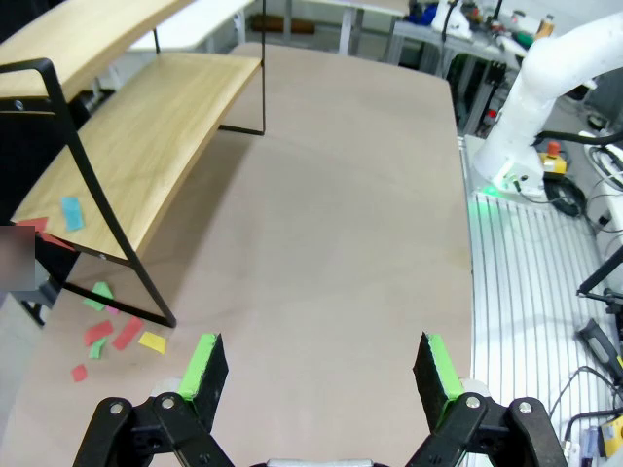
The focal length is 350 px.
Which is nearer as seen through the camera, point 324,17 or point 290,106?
point 290,106

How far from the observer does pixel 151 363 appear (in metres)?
0.39

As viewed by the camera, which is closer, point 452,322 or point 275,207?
point 452,322

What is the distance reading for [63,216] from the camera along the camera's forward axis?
0.31 m

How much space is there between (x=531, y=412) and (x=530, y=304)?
69.0 centimetres

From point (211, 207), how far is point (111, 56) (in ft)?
1.18

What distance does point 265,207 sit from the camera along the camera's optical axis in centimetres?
55.1

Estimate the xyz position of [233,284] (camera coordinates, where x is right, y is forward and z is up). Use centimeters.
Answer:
(-11.2, 46.9, -6.1)

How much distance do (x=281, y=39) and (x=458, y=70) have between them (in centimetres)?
161.2

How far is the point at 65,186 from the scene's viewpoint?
33.7cm

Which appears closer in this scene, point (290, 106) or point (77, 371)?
point (77, 371)

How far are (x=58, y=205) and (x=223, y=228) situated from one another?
0.25 meters

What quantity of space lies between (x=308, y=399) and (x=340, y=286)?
16.1cm

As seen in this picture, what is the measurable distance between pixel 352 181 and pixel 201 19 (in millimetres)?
920

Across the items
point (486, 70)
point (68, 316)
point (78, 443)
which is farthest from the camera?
point (486, 70)

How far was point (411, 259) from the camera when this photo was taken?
0.52m

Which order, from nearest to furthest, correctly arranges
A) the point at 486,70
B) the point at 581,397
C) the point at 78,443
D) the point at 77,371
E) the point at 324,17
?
the point at 78,443 → the point at 77,371 → the point at 581,397 → the point at 486,70 → the point at 324,17

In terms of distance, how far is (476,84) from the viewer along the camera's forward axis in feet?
6.61

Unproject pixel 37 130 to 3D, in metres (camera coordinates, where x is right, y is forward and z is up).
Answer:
(-0.489, 0.461, 0.192)

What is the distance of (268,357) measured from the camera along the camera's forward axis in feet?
1.36

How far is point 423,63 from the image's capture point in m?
2.12

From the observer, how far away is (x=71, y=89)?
6.53 inches

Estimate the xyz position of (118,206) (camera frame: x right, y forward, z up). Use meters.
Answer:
(-0.205, 0.327, 0.034)
